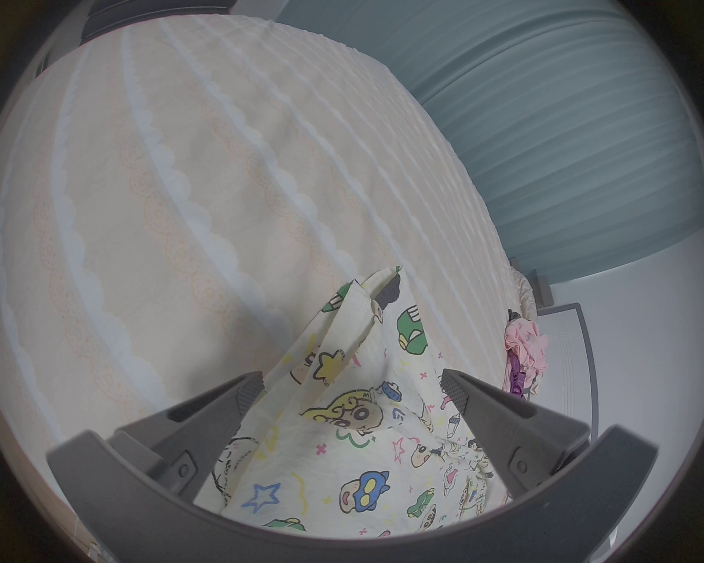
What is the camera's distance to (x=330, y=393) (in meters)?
0.094

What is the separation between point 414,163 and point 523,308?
108.9cm

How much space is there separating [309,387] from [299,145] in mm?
209

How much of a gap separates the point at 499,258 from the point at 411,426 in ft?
2.894

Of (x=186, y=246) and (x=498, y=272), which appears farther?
(x=498, y=272)

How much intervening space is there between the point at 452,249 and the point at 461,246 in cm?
6.8

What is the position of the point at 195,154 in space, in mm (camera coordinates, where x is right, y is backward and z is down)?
(-112, -98, -92)

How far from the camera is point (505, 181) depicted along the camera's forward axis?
3.126ft

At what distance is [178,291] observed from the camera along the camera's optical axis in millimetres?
82

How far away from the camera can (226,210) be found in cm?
10.9

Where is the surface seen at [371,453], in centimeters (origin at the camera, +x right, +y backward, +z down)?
(1.6, -11.5, 13.2)

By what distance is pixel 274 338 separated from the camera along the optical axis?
112 mm

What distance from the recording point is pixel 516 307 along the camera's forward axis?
29.75 inches

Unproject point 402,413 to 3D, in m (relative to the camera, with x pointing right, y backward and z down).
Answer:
(0.037, -0.115, 0.093)

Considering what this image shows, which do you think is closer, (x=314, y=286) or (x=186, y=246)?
(x=186, y=246)

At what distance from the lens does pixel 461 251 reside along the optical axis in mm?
366

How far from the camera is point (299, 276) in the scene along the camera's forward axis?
0.133m

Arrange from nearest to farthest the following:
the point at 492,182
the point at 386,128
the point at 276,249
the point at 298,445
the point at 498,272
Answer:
1. the point at 298,445
2. the point at 276,249
3. the point at 386,128
4. the point at 498,272
5. the point at 492,182

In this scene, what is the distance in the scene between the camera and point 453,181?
51.8 cm

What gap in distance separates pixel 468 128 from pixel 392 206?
1280mm

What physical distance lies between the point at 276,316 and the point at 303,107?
0.246m

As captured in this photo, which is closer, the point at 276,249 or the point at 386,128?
the point at 276,249

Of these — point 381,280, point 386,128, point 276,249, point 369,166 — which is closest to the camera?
point 276,249
